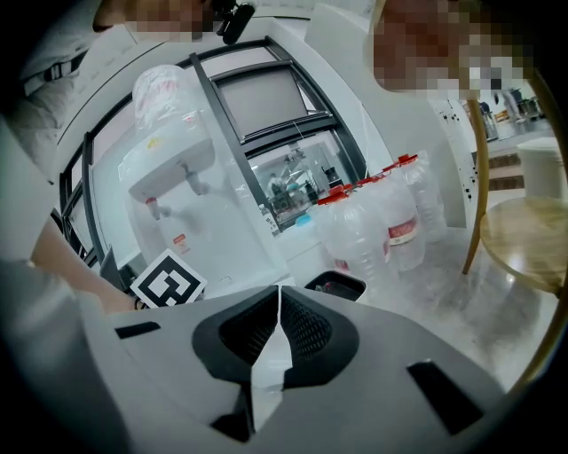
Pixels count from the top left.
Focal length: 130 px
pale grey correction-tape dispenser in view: No
